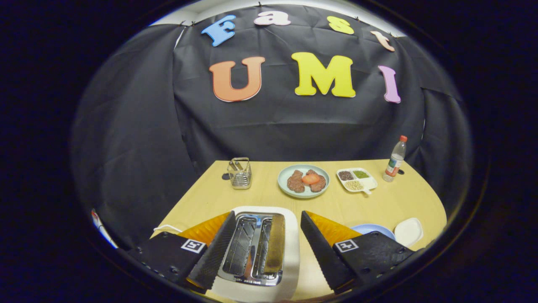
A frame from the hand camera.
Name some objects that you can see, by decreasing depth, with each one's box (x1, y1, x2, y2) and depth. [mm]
1. orange letter: [209, 57, 265, 102], 628 mm
2. light blue plate: [277, 164, 330, 199], 570 mm
3. yellow letter: [291, 52, 356, 98], 542 mm
4. red tomato slice: [302, 174, 320, 184], 502 mm
5. brown steak: [287, 170, 305, 193], 498 mm
6. metal wire basket: [227, 157, 252, 189], 475 mm
7. brown steak: [306, 170, 326, 192], 463 mm
8. white divided dish: [336, 167, 378, 194], 437 mm
9. light blue plate: [351, 224, 396, 240], 247 mm

